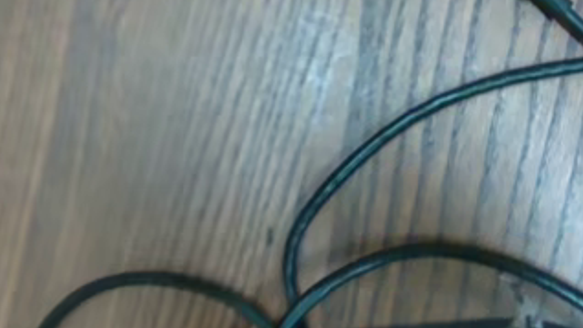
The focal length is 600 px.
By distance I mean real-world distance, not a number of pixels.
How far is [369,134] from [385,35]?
3.3 cm

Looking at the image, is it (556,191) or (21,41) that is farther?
(21,41)

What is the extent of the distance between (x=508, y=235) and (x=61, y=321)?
16.2 centimetres

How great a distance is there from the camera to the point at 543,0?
0.190 m

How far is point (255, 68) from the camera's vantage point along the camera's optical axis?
207mm

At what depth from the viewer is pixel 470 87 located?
192 mm

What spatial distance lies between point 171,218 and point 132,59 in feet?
0.196

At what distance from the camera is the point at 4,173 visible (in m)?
0.223

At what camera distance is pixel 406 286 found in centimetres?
20.0

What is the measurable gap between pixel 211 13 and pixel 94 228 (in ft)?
0.294

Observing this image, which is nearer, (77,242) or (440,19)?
(440,19)

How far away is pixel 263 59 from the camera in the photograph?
206 millimetres

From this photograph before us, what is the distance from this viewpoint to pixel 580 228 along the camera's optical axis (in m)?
0.192

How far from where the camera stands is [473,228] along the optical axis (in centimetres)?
19.7

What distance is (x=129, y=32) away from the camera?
214 millimetres

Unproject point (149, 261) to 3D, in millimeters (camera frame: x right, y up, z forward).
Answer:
(-52, -35, 214)

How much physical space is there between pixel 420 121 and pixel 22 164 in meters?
0.147

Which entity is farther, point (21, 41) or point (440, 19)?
point (21, 41)

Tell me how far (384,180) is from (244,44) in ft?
0.219

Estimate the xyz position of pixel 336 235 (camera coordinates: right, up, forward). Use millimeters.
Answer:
(15, -24, 203)

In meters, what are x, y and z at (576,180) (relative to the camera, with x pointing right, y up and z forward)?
(0.088, -0.005, 0.192)
